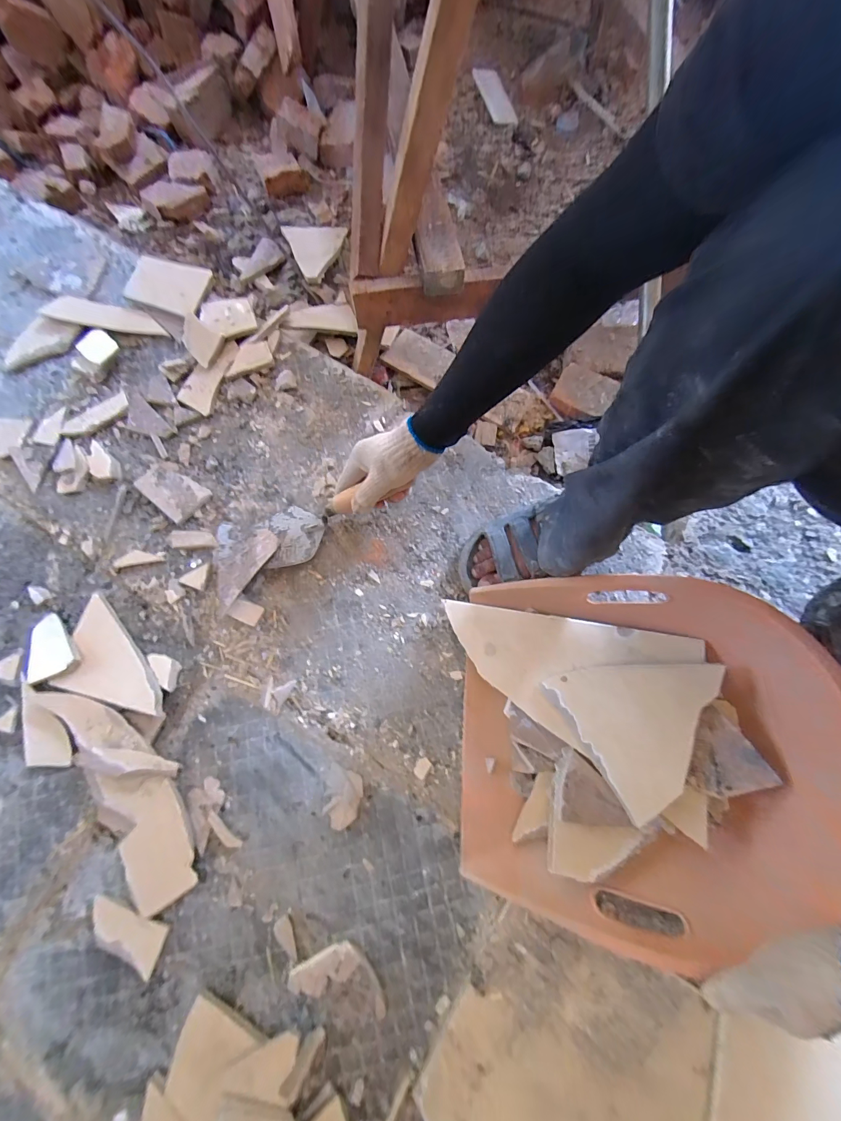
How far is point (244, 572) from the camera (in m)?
0.556
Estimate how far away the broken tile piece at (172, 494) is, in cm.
61.1
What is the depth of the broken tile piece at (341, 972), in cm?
46.3
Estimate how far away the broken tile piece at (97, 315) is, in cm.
68.4
